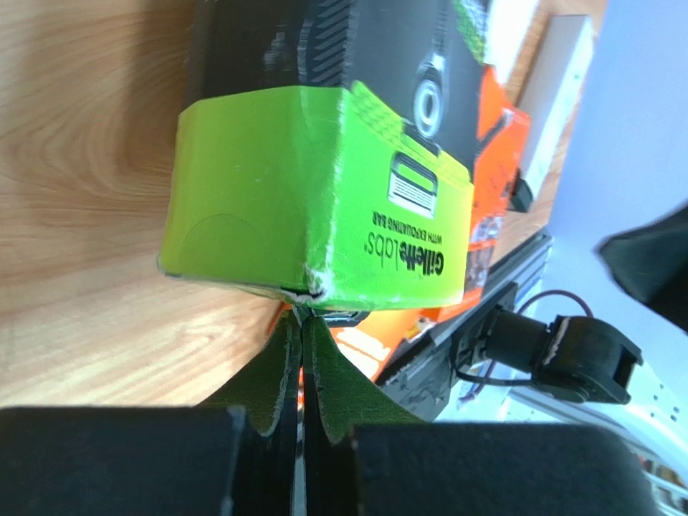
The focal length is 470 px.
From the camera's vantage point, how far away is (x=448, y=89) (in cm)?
15.6

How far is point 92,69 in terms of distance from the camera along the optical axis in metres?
0.129

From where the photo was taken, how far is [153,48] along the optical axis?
0.467 ft

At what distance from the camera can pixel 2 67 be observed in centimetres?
11.0

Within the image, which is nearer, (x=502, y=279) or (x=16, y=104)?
(x=16, y=104)

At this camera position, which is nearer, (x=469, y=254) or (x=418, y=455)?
(x=418, y=455)

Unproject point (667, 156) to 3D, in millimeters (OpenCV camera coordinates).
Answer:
(450, -142, 685)

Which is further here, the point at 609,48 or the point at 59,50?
the point at 609,48

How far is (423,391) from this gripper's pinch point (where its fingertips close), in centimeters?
34.3

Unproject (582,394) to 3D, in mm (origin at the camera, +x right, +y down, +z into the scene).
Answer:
(236, 136, 479)

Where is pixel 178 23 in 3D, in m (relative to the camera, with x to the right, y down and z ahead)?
(-0.054, -0.076, 0.147)

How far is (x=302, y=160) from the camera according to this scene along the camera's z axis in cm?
10.7

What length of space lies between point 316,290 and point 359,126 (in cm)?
4.2

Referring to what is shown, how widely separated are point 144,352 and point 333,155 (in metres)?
0.116

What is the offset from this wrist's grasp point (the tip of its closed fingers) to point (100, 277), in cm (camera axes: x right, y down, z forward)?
(-6.8, -1.4, 0.1)

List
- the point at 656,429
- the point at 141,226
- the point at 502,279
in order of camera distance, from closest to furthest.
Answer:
the point at 141,226 < the point at 656,429 < the point at 502,279

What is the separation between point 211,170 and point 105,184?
5.2 cm

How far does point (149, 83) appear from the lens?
14.5 cm

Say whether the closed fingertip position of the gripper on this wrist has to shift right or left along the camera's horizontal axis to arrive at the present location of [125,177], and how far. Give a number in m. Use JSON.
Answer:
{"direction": "left", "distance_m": 0.058}

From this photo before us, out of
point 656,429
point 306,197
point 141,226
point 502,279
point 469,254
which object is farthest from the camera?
point 502,279

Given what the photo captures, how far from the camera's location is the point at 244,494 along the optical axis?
0.123ft

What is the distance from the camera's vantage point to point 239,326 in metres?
0.216

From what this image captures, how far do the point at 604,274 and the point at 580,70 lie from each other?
41.8 cm

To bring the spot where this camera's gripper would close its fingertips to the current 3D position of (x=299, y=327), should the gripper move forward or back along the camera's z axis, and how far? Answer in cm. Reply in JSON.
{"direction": "back", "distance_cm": 2.4}

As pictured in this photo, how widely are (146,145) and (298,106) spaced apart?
6.9 centimetres

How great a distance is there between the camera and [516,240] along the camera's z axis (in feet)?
1.998

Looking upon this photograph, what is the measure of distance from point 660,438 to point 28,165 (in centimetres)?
60.3
